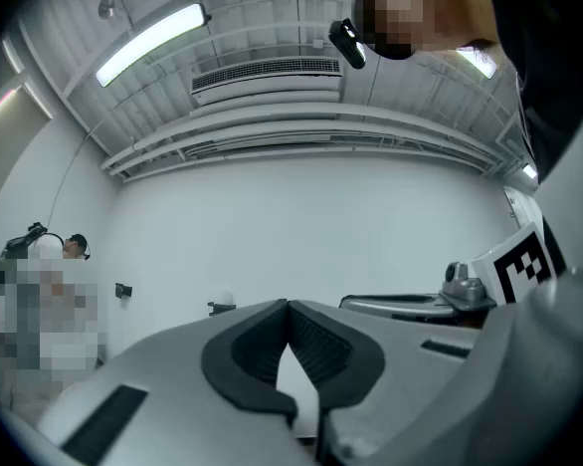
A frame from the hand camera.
Q: The point at 171,116 to the spot at 226,300, how far, in cm? Round it.
A: Straight line: 220 cm.
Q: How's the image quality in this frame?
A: The room is evenly lit but the picture is a bit soft, with strong fisheye distortion and some pixelated patches.
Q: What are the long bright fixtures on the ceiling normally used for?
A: Lighting the room
Q: Between the point at 397,214 and the point at 258,274, what's the distance, in cm? Round it.
A: Estimated: 131 cm.
Q: How far from the point at 333,261 is the point at 223,300, in cm? Round it.
A: 87 cm or so.
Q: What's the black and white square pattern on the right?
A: It's a fiducial marker, like an AprilTag or ArUco tag.
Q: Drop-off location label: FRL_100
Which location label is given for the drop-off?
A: FRL_100
